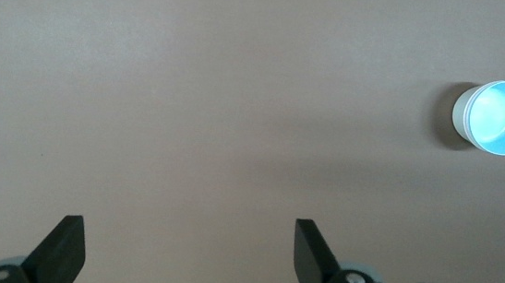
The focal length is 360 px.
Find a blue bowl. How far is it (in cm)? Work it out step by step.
Location: (486, 117)
Endpoints: (478, 87), (478, 147)
Size in pixels = 147 - 87 = 60 px
Real size: about 9.9 cm
Depth = focal length * real size / size in pixels = 360 * 9.9 / 60 = 59.4 cm
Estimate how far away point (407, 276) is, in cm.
63.2
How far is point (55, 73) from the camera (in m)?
0.60
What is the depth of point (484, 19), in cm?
60.8
